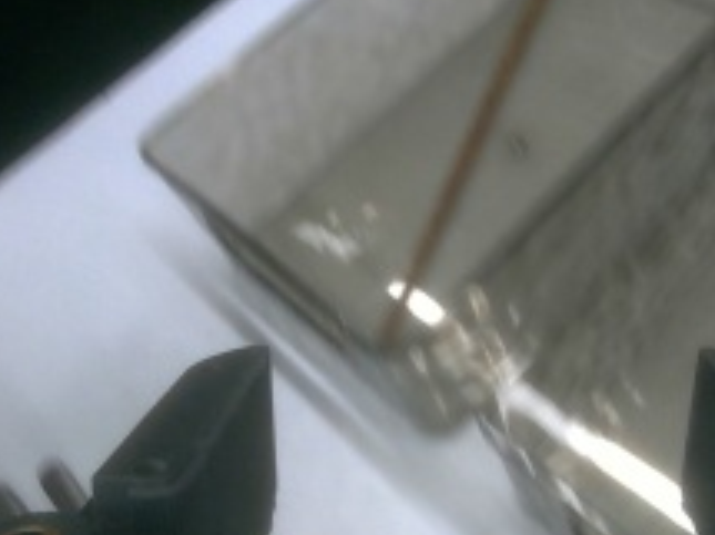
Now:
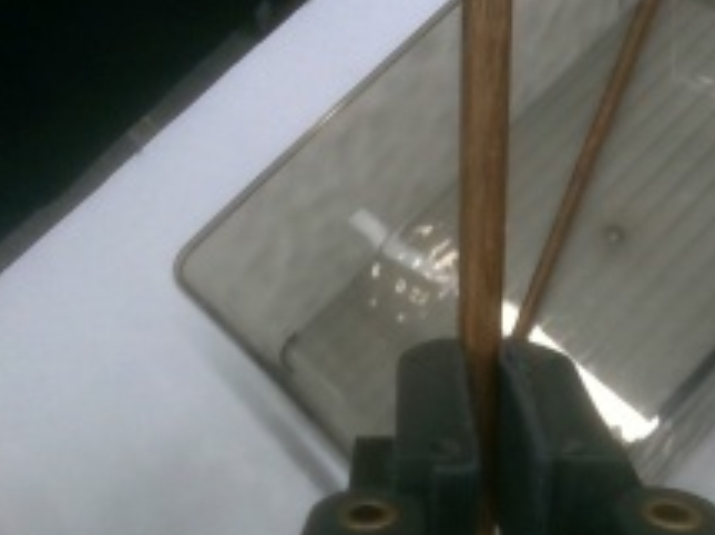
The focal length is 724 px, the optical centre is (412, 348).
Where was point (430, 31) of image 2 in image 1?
out of view
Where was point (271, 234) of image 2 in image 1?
[226, 132]
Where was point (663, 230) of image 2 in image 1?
[559, 141]
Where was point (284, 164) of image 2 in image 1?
[238, 67]
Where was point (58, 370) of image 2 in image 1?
[29, 277]
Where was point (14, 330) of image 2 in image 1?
out of view
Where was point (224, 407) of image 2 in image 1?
[181, 297]
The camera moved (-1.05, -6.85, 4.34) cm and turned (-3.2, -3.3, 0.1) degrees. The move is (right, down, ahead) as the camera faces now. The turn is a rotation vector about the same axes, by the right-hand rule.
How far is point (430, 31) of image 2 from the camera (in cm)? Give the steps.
Match in image 1: out of view, so can't triangulate
Depth by eye ≈ 25.9 cm
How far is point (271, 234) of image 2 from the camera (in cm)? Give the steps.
Match in image 1: (226, 132)
Lens distortion: small
Corrected for the turn = (226, 132) rotated by (3.2, 3.3, -0.1) degrees = (266, 91)
Disparity in y = 91 - 234 = -143 px
Pixels from centre = 91 - 348 = -257 px
Depth = (focal length × move down - pixels from centre × move ahead) / disparity = (724 × (-6.85) - (-257) × 4.34) / (-143) = (-4959.4 - (-1115.38)) / (-143) = -3844.02 / (-143) = 26.9 cm
